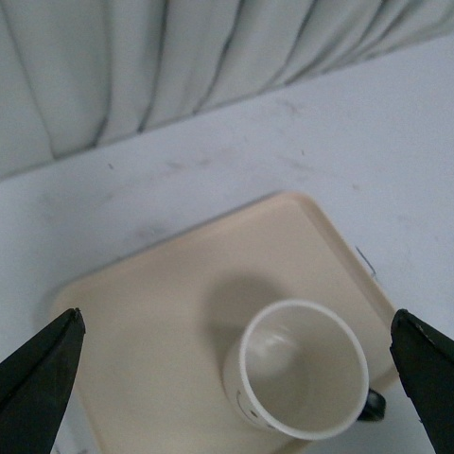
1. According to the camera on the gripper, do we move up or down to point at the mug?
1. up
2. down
2
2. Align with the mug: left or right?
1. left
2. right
2
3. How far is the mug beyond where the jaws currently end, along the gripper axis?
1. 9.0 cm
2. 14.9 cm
2
